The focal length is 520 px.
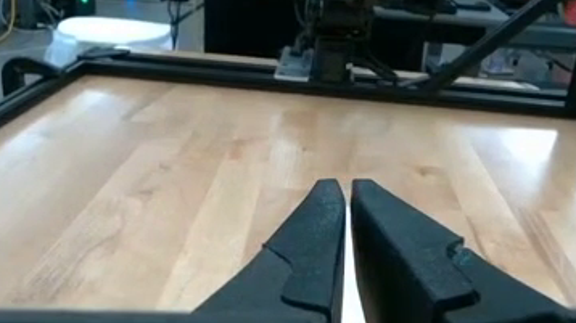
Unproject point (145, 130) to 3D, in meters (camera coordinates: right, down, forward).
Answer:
(-0.167, -0.037, 0.616)

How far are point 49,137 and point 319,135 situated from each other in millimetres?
309

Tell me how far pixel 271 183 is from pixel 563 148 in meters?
0.387

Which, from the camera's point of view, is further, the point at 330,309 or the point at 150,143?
the point at 150,143

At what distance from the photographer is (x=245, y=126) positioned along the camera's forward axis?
0.652 m

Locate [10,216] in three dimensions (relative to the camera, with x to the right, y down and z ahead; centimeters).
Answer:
(-22.6, 4.4, 43.1)

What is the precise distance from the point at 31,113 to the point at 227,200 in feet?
1.066

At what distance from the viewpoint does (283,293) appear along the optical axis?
2.51 inches

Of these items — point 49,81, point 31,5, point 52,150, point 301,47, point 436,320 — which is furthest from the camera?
point 31,5

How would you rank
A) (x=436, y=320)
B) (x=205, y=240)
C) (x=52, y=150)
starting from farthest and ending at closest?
(x=52, y=150) → (x=205, y=240) → (x=436, y=320)

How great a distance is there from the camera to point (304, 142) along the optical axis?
61.4 cm

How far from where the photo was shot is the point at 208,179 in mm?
517

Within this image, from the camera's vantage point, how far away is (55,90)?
2.386 feet

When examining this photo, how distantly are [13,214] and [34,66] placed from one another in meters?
0.377

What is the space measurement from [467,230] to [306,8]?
39.6 centimetres

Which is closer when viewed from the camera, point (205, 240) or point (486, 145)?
point (205, 240)

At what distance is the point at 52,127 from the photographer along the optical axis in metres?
0.607

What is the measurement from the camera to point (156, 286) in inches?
14.25

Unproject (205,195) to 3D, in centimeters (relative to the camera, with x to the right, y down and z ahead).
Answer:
(-7.6, 3.0, 48.4)

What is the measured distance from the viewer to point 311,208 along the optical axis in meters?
0.090

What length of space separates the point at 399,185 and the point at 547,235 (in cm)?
14.3

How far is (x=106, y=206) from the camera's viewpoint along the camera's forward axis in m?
0.458
